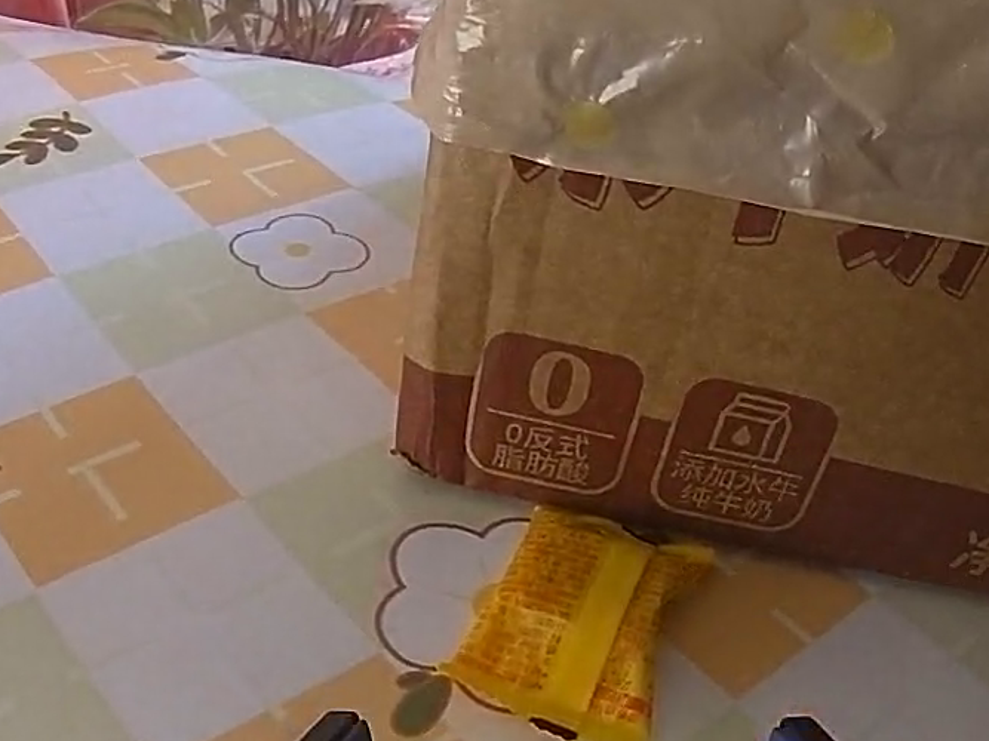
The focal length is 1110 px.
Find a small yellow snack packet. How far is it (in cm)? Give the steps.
Pixel: (556, 648)
Edges: (488, 588), (654, 647)
Size in the image = √((654 - 488)² + (647 - 588)²) = 176 px
True size ≈ 3.8 cm
Distance from the camera = focal length × true size / size in the image = 1110 × 3.8 / 176 = 24.0 cm
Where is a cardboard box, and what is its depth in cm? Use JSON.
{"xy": [737, 374], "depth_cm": 23.6}
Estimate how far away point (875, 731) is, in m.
0.24
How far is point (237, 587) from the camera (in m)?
0.24
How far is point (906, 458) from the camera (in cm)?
24.7
